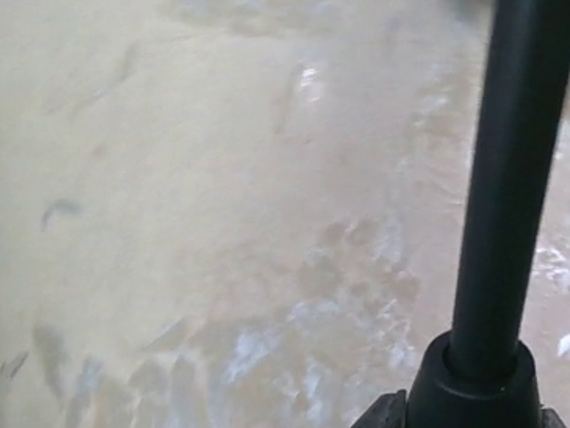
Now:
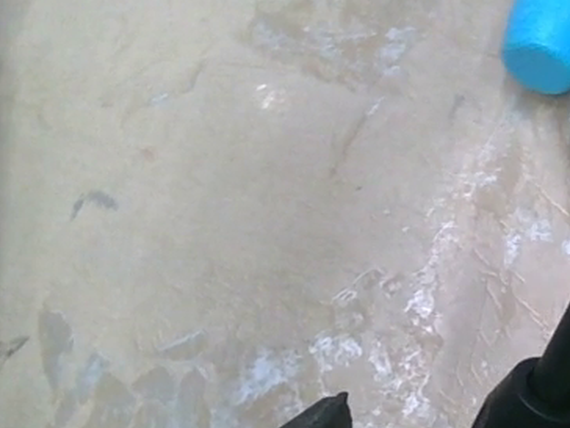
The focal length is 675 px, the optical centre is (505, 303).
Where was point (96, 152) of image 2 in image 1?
[52, 161]
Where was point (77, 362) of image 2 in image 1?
[74, 370]
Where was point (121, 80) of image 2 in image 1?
[61, 83]
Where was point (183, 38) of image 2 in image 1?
[110, 25]
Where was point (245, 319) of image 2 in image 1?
[219, 298]
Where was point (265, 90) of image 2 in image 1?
[198, 59]
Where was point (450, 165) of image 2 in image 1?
[396, 95]
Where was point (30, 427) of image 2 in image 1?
out of view
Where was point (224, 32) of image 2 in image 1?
[148, 8]
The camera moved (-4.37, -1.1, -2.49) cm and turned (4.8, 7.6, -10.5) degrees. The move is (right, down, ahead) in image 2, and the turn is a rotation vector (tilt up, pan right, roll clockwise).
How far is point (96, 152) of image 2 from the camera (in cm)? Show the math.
In image 1: (52, 161)
Lens distortion: too large to triangulate
Depth ≈ 30.1 cm
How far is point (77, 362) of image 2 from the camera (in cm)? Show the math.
In image 1: (74, 370)
Lens distortion: small
Corrected for the turn = (74, 370) rotated by (-4.8, -7.6, 10.5) degrees = (-79, 340)
Shift in x = -79 - 77 = -156 px
Pixels from centre = -79 - 505 = -584 px
Depth = (focal length * move right - pixels from centre * move ahead) / shift = (675 * (-4.37) - (-584) * (-2.49)) / (-156) = (-2949.75 - 1454.16) / (-156) = -4403.91 / (-156) = 28.2 cm
